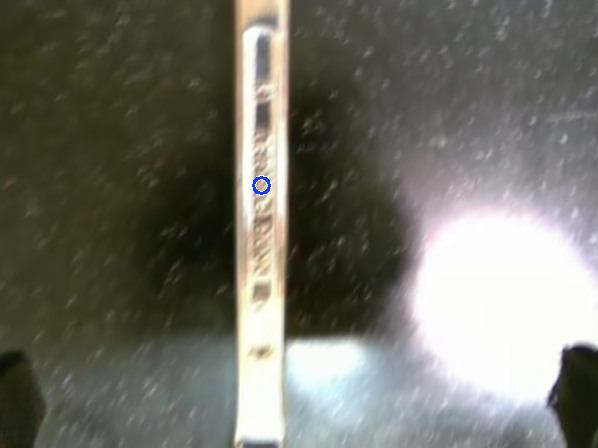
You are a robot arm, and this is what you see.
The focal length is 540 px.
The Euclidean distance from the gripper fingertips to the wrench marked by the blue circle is 6 centimetres.
